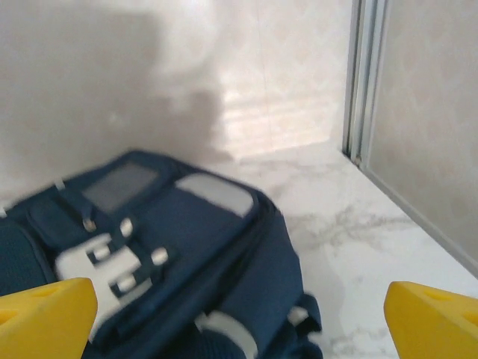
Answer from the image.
To get to the grey reflective strip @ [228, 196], what vertical direction in the photo does the bag @ [184, 252] need to move in? Answer: up
Say left or right: where is the gripper relative to the grey reflective strip in the picture? Answer: right
Which horizontal side of the bag @ [184, 252] does the robot's hand occupy in the photo? Answer: right
